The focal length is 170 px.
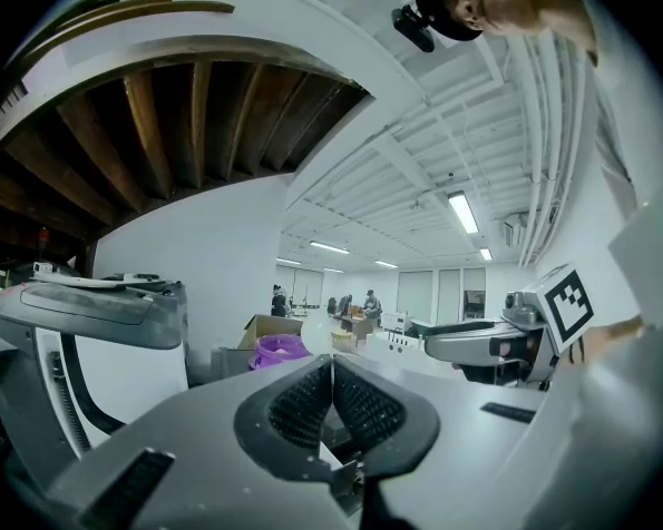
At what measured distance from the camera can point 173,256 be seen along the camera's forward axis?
1.129 meters

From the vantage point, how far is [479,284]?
4.118m

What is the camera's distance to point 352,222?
3.207 m

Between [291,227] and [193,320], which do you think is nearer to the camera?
[193,320]

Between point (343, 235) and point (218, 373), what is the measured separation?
11.623 ft

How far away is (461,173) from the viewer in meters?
1.542

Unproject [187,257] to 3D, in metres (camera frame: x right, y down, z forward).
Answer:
(-1.253, -0.074, 1.207)

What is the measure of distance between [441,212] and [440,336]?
8.252 ft

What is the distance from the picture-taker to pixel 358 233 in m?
3.733

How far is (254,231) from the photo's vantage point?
1618mm

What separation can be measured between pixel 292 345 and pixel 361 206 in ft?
8.469

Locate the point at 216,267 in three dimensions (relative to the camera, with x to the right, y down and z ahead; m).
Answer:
(-1.050, 0.019, 1.368)

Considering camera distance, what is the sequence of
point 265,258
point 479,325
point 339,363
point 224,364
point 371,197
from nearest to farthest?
point 339,363
point 479,325
point 224,364
point 265,258
point 371,197

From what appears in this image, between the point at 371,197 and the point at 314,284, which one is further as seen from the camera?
the point at 314,284

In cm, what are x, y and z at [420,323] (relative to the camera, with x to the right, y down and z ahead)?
(279.7, 181.5, 476.8)

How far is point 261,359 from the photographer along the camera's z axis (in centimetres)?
35.5

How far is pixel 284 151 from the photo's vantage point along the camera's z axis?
1416mm

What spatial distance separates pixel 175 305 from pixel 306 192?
1.957m

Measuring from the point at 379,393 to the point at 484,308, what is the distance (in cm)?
599.9

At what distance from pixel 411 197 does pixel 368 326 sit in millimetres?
3337

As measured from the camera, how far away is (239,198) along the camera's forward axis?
150.0cm

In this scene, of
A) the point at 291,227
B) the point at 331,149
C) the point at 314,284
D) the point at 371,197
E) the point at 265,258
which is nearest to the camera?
the point at 331,149

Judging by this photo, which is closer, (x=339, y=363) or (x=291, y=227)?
(x=339, y=363)
